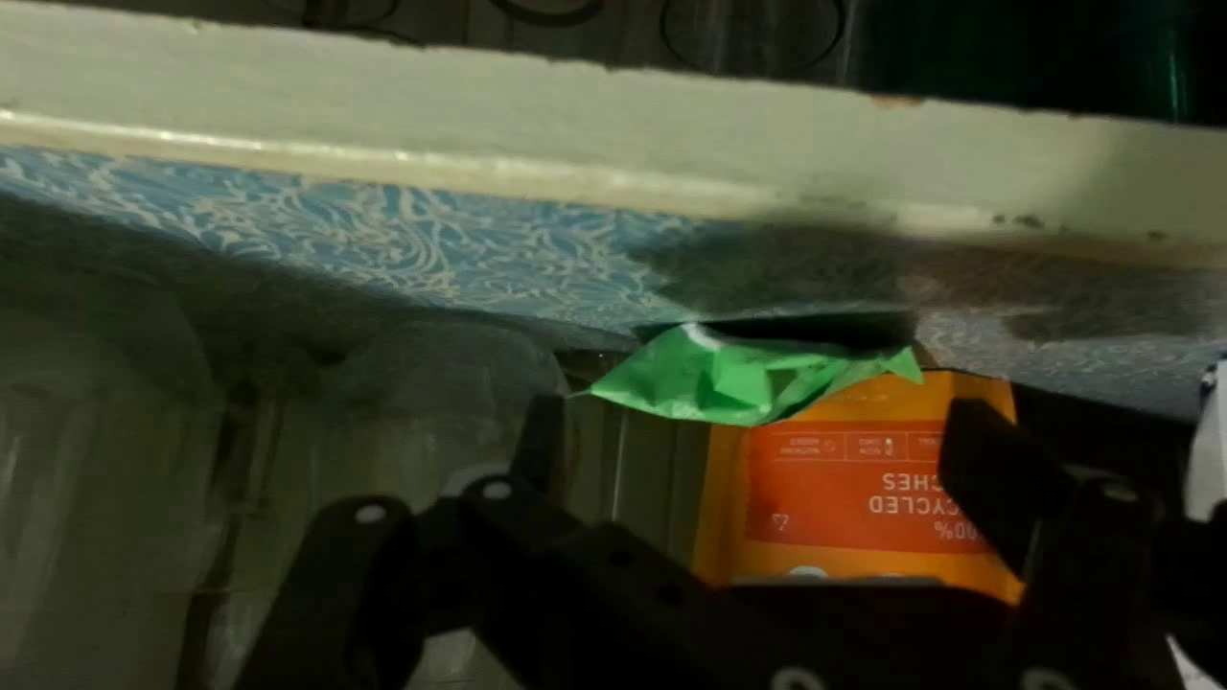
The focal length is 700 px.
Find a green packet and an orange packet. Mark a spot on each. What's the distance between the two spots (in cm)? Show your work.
Green packet: at (701, 377), depth ~ 19.7 cm
Orange packet: at (828, 506), depth ~ 24.6 cm
Offset across the image ~ 6.9 cm
Depth offset = 24.6 - 19.7 = 4.9 cm
Total distance = sqrt(offset across the image**2 + depth offset**2) = sqrt(6.9**2 + 4.9**2) = 8.5 cm
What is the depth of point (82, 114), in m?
0.115
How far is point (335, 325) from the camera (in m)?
0.272
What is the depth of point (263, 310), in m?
0.254
